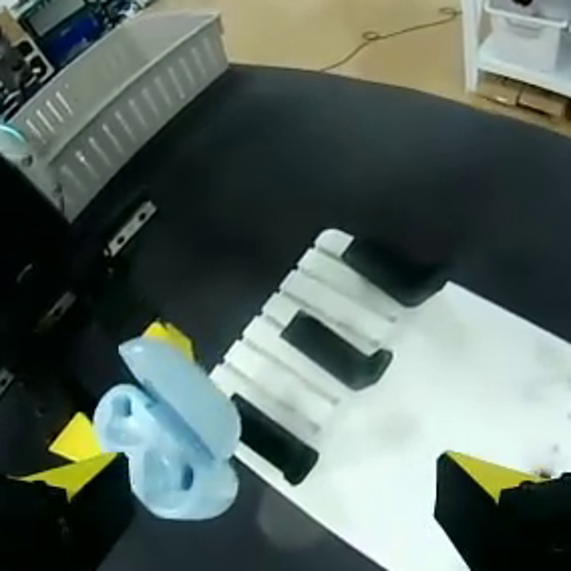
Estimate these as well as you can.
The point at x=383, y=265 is 30 mm above the table.
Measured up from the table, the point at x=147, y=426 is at 133 mm.
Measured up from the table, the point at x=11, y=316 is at 129 mm.
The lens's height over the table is 235 mm.
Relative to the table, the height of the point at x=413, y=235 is 0 mm.
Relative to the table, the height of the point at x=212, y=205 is 0 mm.
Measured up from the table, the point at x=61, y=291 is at 124 mm.
